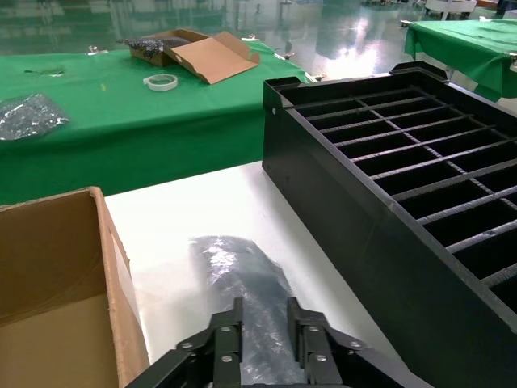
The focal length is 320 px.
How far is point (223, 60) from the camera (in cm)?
102.8
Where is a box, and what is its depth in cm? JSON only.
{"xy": [70, 331], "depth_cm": 34.2}
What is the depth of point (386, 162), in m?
0.422
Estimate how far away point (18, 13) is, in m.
4.292
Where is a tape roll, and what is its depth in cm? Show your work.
Position in the image: (155, 84)
Edges: (144, 82), (177, 82)
Size in pixels = 177 - 144 = 33 px
True size ≈ 9.4 cm
Depth = focal length · true size / size in pixels = 320 · 9.4 / 33 = 91.2 cm
